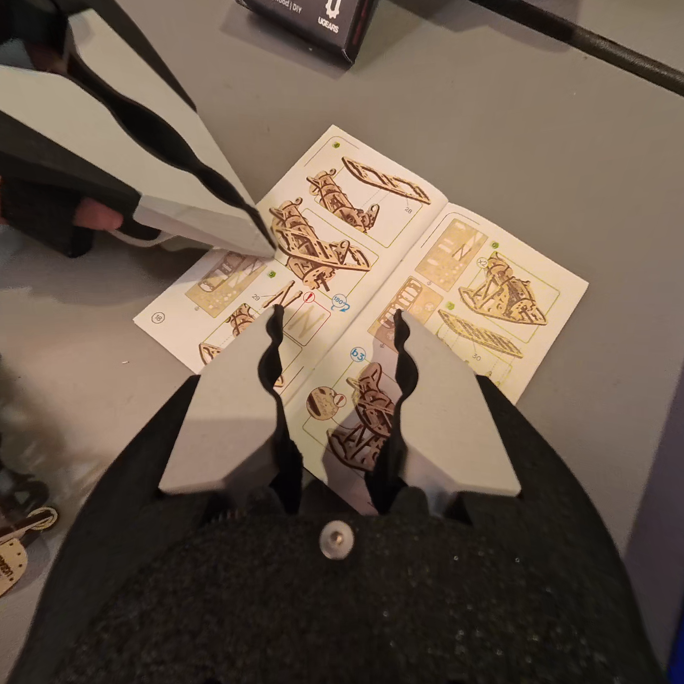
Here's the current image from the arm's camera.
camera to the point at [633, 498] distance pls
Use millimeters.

134 mm

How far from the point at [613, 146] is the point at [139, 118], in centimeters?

26.6 cm

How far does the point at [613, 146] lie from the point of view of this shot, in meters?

0.184 m

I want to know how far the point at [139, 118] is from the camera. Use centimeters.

11.3 cm

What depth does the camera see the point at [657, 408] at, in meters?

0.144 m

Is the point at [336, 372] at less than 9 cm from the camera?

no

